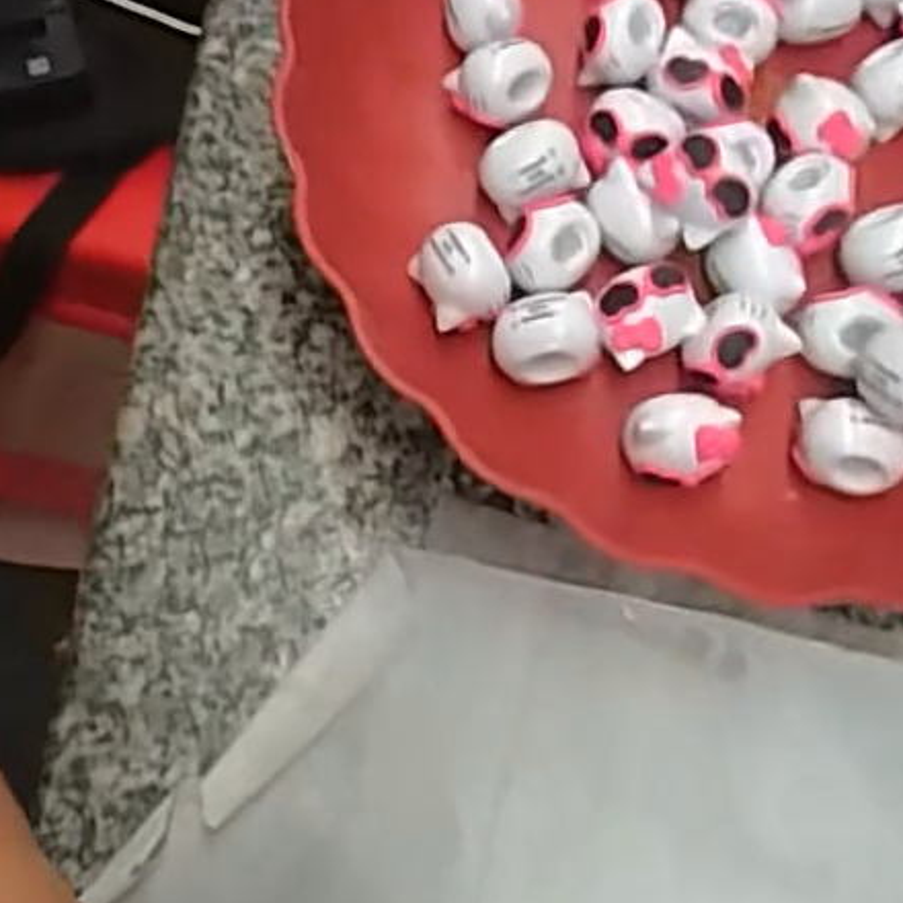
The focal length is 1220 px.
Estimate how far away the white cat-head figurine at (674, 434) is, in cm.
29.2
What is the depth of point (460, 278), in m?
0.294
